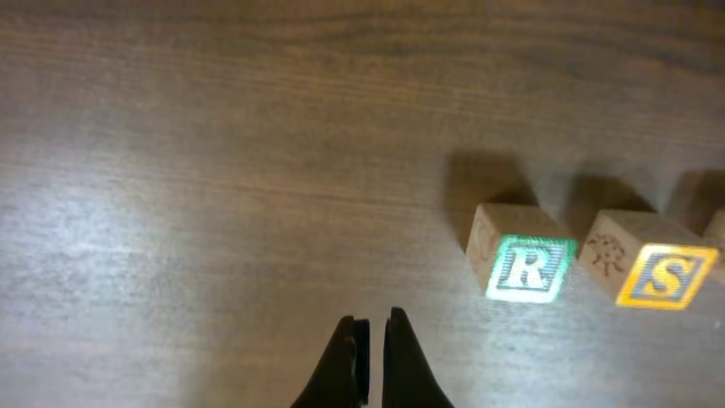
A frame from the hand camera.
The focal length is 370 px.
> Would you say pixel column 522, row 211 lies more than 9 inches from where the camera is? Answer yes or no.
No
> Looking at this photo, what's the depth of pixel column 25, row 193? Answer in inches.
Along the camera's viewing axis, pixel column 25, row 193 is 6.4 inches out.
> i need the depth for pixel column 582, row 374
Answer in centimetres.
Along the camera's viewing axis, pixel column 582, row 374 is 21.4 centimetres out.
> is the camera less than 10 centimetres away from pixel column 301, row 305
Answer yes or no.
No
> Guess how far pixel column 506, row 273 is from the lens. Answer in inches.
The distance between the lens and pixel column 506, row 273 is 5.8 inches.
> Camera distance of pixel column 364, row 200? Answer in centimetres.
The depth of pixel column 364, row 200 is 16.5 centimetres.
